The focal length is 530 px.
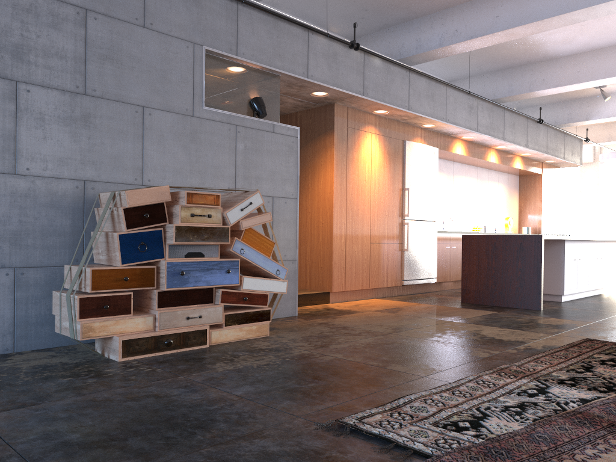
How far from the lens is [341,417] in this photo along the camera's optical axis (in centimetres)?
262

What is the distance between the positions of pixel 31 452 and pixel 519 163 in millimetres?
10948

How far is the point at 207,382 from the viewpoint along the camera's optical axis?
10.6 ft

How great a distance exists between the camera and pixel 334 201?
722 centimetres

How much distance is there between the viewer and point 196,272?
4.26 meters

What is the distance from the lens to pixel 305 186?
24.8ft

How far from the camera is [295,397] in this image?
2934 millimetres

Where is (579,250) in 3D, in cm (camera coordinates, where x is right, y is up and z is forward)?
(378, -12, 810)

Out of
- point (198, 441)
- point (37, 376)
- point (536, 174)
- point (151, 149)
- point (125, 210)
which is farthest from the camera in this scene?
point (536, 174)

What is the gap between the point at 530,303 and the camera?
688 cm

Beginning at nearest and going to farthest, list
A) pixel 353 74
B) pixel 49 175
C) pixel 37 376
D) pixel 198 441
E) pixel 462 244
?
pixel 198 441, pixel 37 376, pixel 49 175, pixel 353 74, pixel 462 244

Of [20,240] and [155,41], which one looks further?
[155,41]

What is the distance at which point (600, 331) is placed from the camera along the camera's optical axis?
5265 mm

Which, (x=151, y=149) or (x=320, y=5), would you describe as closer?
(x=151, y=149)

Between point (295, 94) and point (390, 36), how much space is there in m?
1.98

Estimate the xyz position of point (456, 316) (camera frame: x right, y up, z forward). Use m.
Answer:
(1.47, -0.85, 6.19)

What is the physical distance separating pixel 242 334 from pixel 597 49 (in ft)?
24.5

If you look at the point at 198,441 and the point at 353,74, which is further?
the point at 353,74

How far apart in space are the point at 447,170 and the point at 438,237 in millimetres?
1837

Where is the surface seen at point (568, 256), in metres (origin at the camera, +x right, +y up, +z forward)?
(3.46, -0.20, 7.76)

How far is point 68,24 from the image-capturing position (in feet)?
13.9

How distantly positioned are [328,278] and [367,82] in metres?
2.64

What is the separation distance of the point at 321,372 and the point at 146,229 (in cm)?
172
